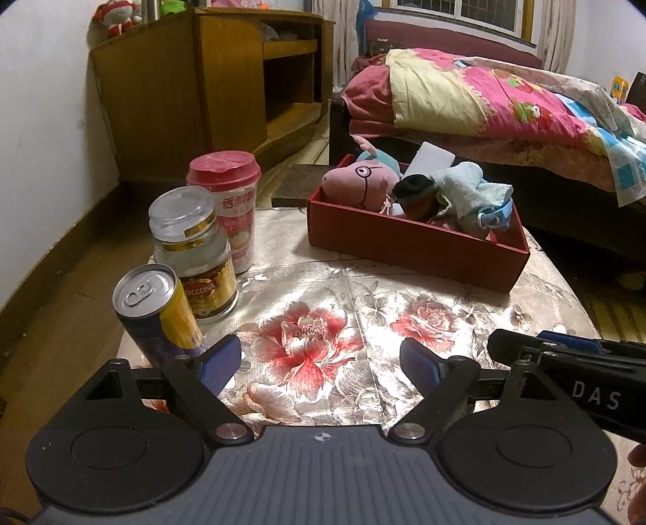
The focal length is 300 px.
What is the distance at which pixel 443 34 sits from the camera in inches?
74.72

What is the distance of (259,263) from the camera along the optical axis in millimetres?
381

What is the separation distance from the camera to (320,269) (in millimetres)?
375

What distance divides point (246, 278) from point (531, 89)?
2.319 feet

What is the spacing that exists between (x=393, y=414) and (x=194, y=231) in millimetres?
234

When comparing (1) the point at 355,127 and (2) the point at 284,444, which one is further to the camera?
(1) the point at 355,127

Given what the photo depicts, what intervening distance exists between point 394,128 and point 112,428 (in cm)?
62.3

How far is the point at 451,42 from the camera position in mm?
1913

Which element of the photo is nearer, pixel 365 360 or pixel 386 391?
pixel 386 391

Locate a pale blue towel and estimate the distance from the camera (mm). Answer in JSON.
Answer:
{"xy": [464, 186], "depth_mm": 321}

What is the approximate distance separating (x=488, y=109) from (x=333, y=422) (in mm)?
589

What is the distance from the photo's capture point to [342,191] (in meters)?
0.376

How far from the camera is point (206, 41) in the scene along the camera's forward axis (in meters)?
0.542

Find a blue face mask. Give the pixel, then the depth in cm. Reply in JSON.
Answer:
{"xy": [494, 213], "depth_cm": 29.7}

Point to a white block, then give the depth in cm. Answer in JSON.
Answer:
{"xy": [432, 158], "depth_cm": 43.6}

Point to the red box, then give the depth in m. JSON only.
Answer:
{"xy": [416, 246], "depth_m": 0.351}

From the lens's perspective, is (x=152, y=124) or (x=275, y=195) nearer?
(x=275, y=195)

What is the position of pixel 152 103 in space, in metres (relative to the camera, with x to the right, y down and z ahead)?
(-0.487, -0.483, 0.664)

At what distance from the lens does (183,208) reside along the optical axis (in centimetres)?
23.8

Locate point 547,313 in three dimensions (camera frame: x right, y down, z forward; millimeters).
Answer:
(299, 55, 316)

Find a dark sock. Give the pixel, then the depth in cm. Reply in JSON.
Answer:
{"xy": [416, 192], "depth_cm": 35.1}

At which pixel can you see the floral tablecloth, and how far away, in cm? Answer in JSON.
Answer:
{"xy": [323, 291], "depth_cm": 34.8}

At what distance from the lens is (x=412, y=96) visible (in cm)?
49.5
